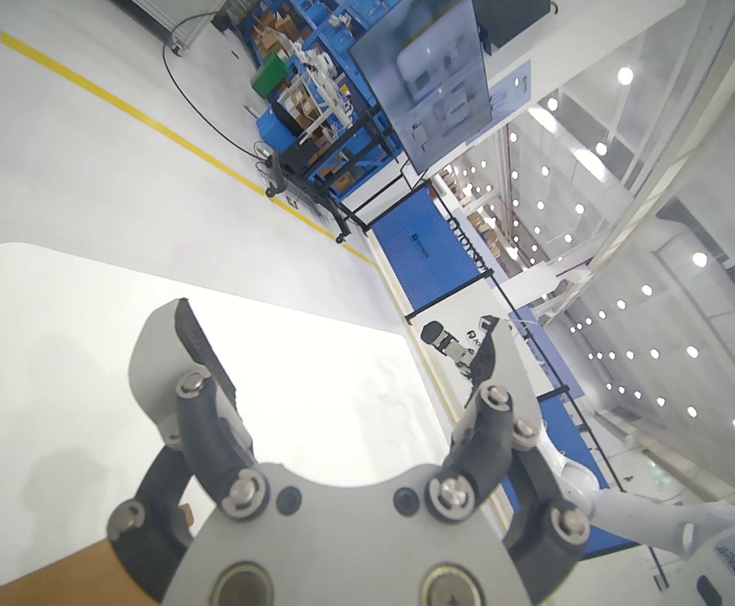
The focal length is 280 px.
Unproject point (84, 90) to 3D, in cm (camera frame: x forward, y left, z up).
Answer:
(112.4, 122.9, 100.1)

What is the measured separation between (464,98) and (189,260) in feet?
7.737

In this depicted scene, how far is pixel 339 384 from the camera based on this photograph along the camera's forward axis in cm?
54.3

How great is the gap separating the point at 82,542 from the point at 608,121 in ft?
19.203

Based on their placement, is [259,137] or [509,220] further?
[509,220]

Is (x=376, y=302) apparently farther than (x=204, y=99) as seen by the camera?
Yes

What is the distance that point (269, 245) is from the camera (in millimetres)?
1798

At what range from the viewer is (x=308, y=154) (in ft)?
7.605

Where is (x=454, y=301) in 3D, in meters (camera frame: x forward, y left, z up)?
(3.443, -1.291, 0.081)

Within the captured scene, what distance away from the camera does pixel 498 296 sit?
3393 millimetres

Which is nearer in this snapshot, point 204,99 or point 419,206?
point 204,99

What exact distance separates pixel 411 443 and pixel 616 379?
302.23 inches

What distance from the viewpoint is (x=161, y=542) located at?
0.059 m

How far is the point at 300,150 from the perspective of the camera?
2.252 meters

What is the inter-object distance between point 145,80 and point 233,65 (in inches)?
88.72

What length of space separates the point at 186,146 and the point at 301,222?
1007 mm

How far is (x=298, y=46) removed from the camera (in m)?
2.499

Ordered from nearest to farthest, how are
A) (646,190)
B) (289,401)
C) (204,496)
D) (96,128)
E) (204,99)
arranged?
(204,496), (289,401), (96,128), (204,99), (646,190)

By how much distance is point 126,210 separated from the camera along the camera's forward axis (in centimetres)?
104.3

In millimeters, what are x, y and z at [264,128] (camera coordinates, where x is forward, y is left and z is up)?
(2681, 868, 1793)

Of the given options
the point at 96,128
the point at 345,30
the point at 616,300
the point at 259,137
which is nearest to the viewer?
the point at 96,128

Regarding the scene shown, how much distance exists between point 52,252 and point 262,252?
4.956 ft

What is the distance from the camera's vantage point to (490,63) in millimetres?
2679
